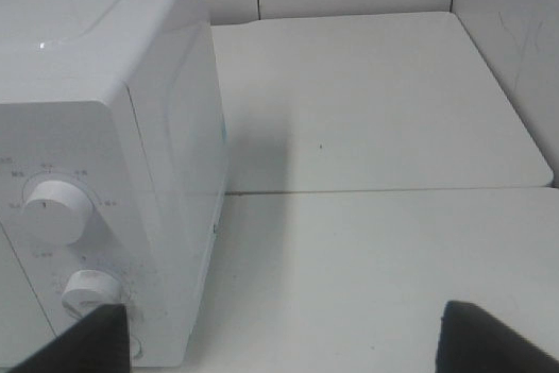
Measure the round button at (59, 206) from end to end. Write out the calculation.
True size ≈ 3.9 cm
Opposite edges: (43, 239), (70, 184)
Size in pixels = √((70 - 43)² + (239 - 184)²) = 61 px
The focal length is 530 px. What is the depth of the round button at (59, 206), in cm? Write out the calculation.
Distance = focal length × true size / size in pixels = 530 × 3.9 / 61 = 33.9 cm
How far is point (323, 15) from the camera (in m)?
1.060
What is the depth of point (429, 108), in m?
0.762
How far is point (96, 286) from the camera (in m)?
0.358
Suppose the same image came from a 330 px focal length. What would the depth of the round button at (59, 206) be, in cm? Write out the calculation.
Distance = focal length × true size / size in pixels = 330 × 3.9 / 61 = 21.1 cm
